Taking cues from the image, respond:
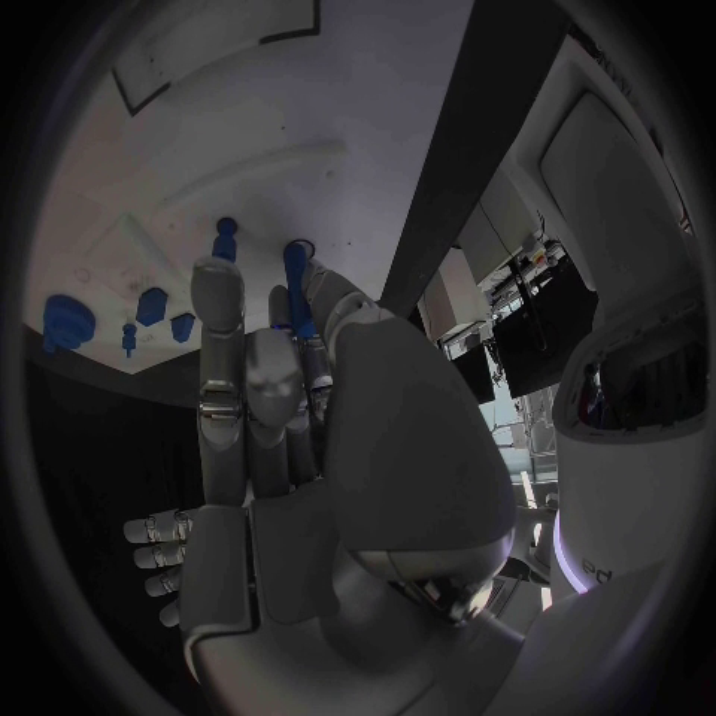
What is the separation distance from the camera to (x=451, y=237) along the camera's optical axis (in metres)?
0.175

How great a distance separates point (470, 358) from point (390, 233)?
1477 mm

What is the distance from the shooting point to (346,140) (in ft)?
0.253

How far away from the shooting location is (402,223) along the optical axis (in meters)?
0.141

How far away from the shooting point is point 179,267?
0.329 ft

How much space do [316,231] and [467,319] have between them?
1.452 meters

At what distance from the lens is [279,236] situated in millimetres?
114

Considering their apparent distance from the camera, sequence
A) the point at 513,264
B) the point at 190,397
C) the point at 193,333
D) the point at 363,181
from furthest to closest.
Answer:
1. the point at 513,264
2. the point at 190,397
3. the point at 193,333
4. the point at 363,181

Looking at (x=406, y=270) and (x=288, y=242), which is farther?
(x=406, y=270)

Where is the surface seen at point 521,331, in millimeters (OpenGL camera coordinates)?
(848, 102, -805)

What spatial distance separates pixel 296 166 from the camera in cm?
8.0

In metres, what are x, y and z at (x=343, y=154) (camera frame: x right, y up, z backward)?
(-0.005, 0.083, -0.083)

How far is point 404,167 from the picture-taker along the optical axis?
0.099 metres

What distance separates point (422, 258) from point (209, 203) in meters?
0.191

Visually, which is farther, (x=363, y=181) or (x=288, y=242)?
(x=288, y=242)

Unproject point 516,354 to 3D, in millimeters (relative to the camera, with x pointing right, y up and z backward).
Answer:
(835, 12, -829)

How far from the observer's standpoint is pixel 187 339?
0.140 m

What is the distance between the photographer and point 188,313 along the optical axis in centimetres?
13.9

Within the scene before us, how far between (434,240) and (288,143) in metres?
0.151

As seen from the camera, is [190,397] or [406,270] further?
[190,397]

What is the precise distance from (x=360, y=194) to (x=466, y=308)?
1471 millimetres

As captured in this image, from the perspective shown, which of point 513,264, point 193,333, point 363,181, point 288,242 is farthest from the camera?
point 513,264

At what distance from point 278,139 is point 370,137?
45 mm
